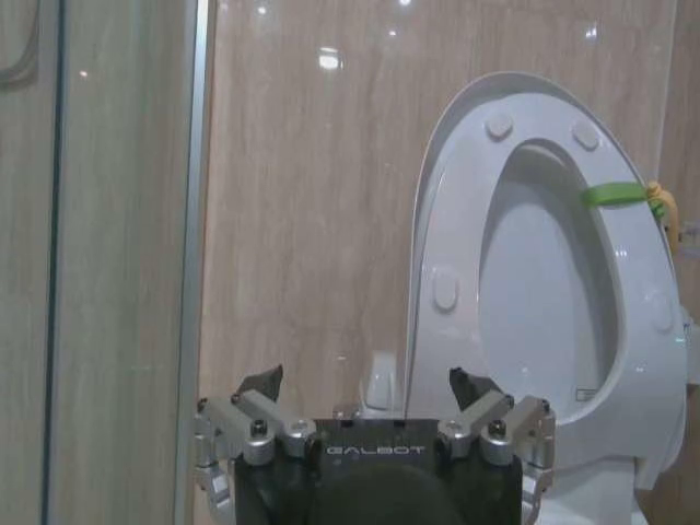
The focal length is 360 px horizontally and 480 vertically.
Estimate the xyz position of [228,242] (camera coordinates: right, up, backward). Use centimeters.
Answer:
(-27.6, 4.4, -79.1)

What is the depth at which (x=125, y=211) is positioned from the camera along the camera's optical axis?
2.343 ft

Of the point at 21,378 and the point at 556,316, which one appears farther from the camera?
the point at 21,378

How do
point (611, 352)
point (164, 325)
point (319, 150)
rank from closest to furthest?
1. point (611, 352)
2. point (164, 325)
3. point (319, 150)

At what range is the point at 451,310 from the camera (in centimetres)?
45.5

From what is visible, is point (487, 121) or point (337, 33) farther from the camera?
point (337, 33)

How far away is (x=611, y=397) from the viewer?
457 millimetres

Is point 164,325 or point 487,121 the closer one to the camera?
point 487,121

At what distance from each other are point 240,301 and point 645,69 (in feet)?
3.373

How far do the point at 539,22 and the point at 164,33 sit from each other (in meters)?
0.829

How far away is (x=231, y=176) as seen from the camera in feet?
2.606

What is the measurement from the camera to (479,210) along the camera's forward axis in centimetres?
48.1

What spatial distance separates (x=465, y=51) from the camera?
808 mm

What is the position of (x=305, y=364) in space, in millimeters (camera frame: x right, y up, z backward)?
(-105, -162, -802)

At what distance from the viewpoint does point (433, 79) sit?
806 mm

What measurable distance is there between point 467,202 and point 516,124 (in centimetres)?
12.1

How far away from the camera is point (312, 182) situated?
0.800 meters

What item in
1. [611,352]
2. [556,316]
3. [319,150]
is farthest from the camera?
[319,150]

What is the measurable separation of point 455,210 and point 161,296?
1.960ft

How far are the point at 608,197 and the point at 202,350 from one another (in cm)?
77.7

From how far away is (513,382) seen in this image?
0.540 meters

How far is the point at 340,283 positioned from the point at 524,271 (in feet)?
1.285

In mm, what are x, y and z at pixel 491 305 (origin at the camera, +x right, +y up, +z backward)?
(213, -42, -541)
